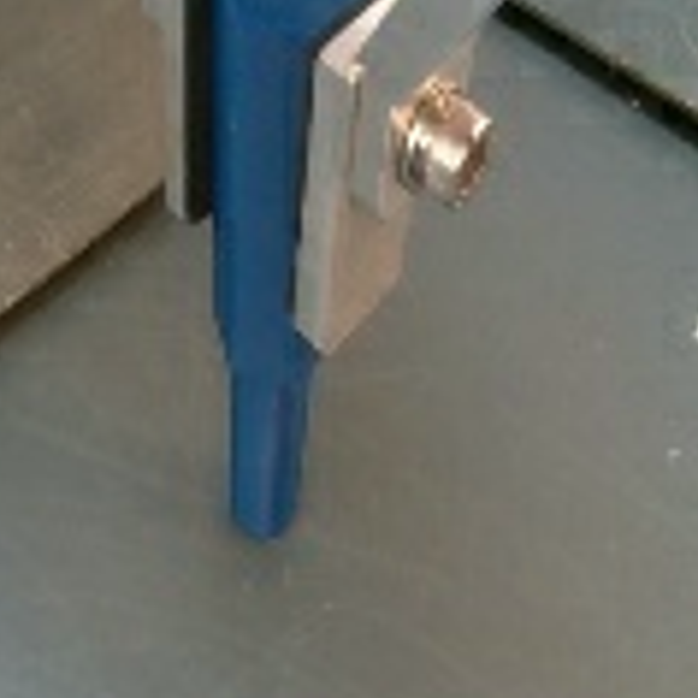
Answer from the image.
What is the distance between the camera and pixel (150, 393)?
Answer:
~21.5 centimetres
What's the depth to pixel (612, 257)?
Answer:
~24.9 centimetres
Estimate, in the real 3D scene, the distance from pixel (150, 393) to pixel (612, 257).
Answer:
~12.0 centimetres
